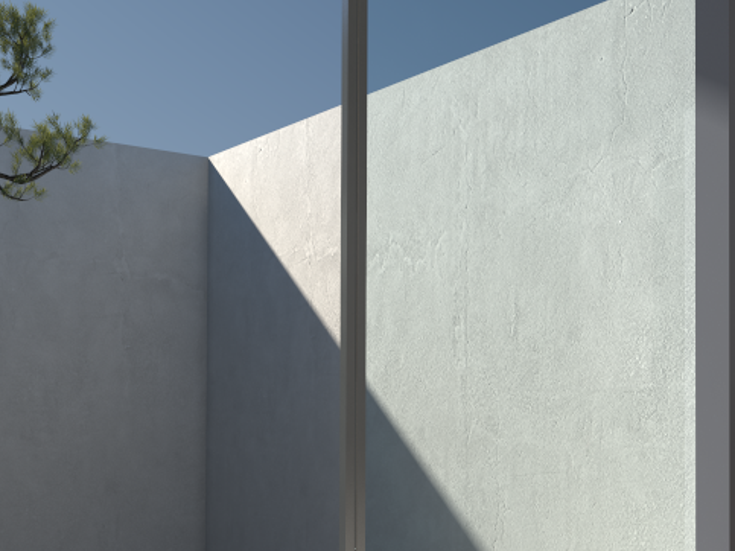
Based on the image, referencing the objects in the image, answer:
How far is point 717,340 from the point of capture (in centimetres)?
287

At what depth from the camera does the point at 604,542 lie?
2.75m

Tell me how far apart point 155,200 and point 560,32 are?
20.2 feet

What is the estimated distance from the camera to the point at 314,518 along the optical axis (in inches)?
296

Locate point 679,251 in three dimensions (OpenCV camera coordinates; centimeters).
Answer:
(69, -5, 295)

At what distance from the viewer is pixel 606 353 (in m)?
2.80

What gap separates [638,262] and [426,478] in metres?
0.72

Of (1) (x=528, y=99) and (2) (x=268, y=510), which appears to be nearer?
(1) (x=528, y=99)

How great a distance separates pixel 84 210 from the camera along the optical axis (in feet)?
27.8

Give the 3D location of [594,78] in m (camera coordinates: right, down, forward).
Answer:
(0.48, -0.41, 2.86)

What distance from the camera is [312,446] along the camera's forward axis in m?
7.58

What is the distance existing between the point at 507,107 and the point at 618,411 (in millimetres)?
672

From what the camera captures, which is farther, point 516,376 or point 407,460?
point 516,376

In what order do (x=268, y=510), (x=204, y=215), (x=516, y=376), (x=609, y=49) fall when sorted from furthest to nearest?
(x=204, y=215) → (x=268, y=510) → (x=609, y=49) → (x=516, y=376)

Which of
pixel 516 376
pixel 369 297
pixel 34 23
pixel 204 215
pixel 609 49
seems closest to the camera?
pixel 369 297

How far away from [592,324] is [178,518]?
6.16 meters

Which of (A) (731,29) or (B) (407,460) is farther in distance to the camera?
(A) (731,29)

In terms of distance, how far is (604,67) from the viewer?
9.46 feet

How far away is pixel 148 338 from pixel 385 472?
6.27 meters

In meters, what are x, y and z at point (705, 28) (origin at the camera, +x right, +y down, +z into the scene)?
(0.75, -0.54, 3.00)

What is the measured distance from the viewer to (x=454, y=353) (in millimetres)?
2588

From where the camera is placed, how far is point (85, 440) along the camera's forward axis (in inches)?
326

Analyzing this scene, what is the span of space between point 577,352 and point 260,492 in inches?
217
